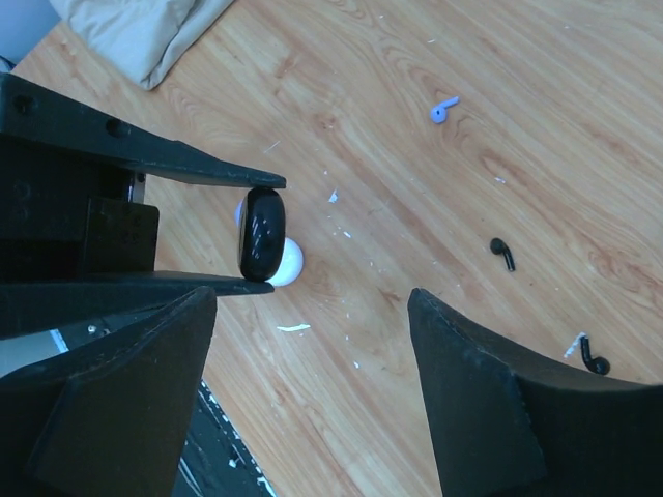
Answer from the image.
**How far is point x=597, y=16 from me, looking through this camera?
[A] 0.547 metres
[B] 0.376 metres**
B

**What distance separates point x=301, y=223 from the camera?
[A] 0.417 metres
[B] 0.064 metres
[C] 0.119 metres
[D] 0.223 metres**
A

**Give me the range from the camera to point x=643, y=289.
[A] 0.329 metres
[B] 0.554 metres
[C] 0.196 metres
[D] 0.933 metres**
A

